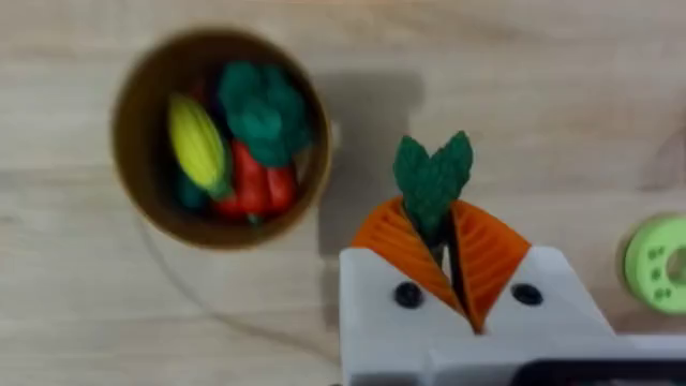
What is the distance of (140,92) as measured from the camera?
248mm

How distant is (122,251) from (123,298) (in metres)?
0.04

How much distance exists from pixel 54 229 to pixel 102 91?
127 mm

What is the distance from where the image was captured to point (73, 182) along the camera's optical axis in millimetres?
334

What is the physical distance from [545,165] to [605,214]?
7.8 centimetres

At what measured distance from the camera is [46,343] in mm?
350

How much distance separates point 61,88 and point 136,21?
8.3 centimetres

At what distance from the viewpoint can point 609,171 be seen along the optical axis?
361mm

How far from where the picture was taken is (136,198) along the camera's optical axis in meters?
0.25

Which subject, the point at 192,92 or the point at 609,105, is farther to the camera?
the point at 609,105

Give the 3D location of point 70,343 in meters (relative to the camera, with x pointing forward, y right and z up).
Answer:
(0.352, -0.243, -0.132)

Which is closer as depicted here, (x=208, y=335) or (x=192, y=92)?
(x=192, y=92)

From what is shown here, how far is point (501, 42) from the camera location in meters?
0.34

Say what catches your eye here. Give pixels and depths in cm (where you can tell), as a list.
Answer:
- vegetable (431, 182)
- orange bucket (220, 137): 25.4 cm

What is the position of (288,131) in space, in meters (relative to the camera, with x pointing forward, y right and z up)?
(0.250, -0.033, 0.042)

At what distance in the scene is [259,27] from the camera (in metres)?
0.32

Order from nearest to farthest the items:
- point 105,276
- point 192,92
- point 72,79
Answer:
1. point 192,92
2. point 72,79
3. point 105,276

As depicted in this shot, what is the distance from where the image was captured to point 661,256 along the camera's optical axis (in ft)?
1.16
